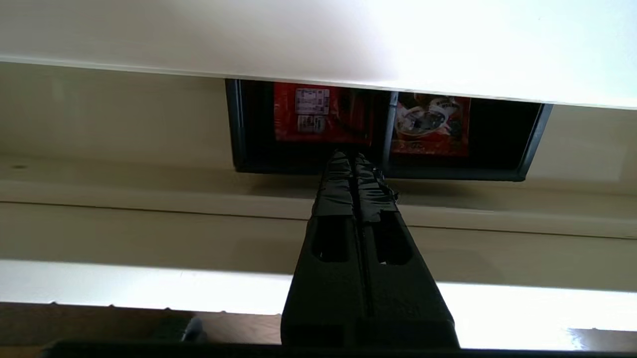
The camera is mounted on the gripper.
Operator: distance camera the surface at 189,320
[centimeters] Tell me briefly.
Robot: The surface at 189,320 sits about 53.7 centimetres away.
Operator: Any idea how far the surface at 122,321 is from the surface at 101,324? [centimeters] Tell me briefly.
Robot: About 4.5 centimetres apart.
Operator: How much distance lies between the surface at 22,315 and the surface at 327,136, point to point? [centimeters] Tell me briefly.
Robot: Approximately 71.7 centimetres.
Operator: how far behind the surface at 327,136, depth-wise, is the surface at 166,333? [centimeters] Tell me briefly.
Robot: Roughly 33.8 centimetres farther from the camera.
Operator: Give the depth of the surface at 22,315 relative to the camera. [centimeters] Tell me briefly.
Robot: I'd say 57.4 centimetres.
